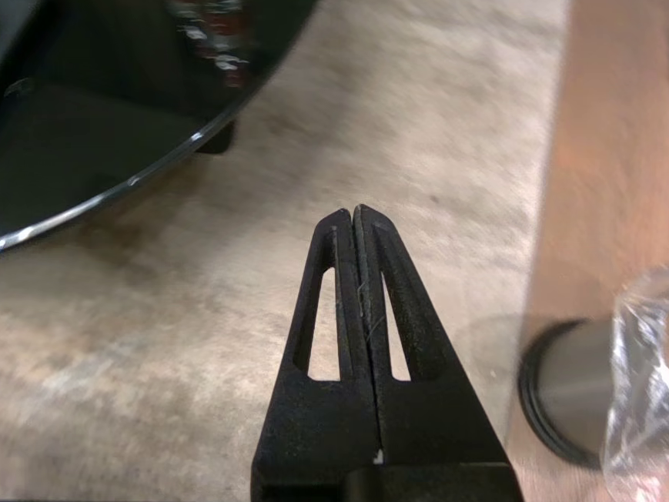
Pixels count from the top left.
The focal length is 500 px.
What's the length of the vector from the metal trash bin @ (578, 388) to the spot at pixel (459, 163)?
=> about 0.447 m
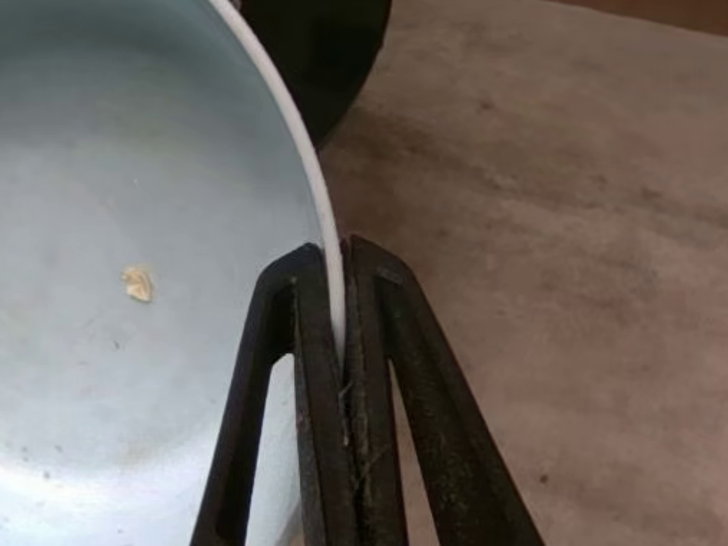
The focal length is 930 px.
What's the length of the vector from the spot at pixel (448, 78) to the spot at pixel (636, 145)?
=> about 0.291 m
